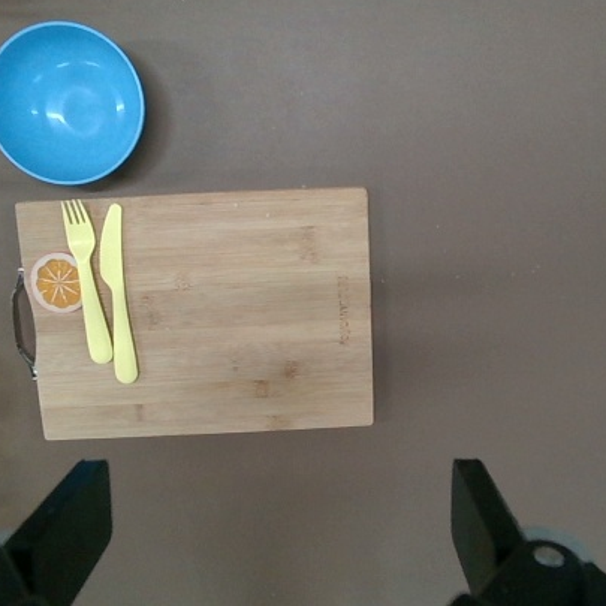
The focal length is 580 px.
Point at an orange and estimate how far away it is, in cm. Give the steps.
Pixel: (56, 288)
Endpoints: (55, 253), (55, 311)
Apparent span = 311 − 253 = 58 px
True span ≈ 5.6 cm
Distance from the camera = focal length × true span / apparent span = 580 × 5.6 / 58 = 56.0 cm
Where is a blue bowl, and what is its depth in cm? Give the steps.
Pixel: (63, 101)
Endpoints: (8, 158), (118, 48)
Apparent span = √((118 − 8)² + (158 − 48)²) = 156 px
True span ≈ 13.4 cm
Distance from the camera = focal length × true span / apparent span = 580 × 13.4 / 156 = 49.8 cm
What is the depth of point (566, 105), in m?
0.554
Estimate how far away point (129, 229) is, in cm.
54.3
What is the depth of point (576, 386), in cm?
59.6
